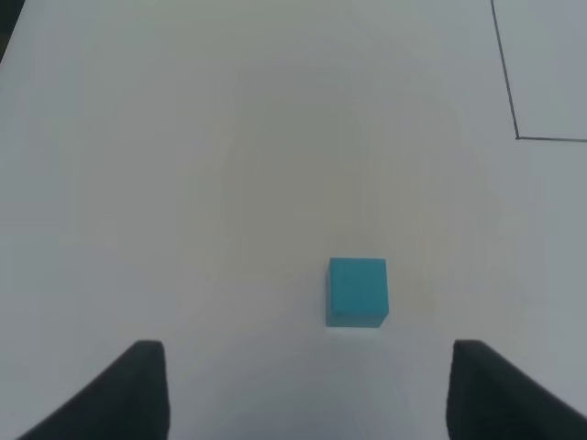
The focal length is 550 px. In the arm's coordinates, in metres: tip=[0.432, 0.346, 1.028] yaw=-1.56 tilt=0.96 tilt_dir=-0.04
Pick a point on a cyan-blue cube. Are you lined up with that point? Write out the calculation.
Cyan-blue cube: pixel (358, 302)
Where the gripper would land if it went straight down: below the picture
Error right in the picture ≈ 0.051 m
Error up in the picture ≈ 0.110 m
Picture right, in the arm's axes = (cos(yaw), sin(yaw)) = (cos(-1.56), sin(-1.56)) = (0.011, -1.000)
Picture up, in the arm's axes = (-sin(yaw), cos(yaw)) = (1.000, 0.011)
Move = error right × picture right + error up × picture up = 0.051 × (0.011, -1.000) + 0.110 × (1.000, 0.011) = (0.111, -0.050) m
New position = tip + move = (0.432, 0.346) + (0.111, -0.050) = (0.543, 0.296) m
Distance to move = √(0.111² + (-0.050)²) = 0.122 m
Lined up (within 0.02 m)? 0.122 ≥ 0.02, so no
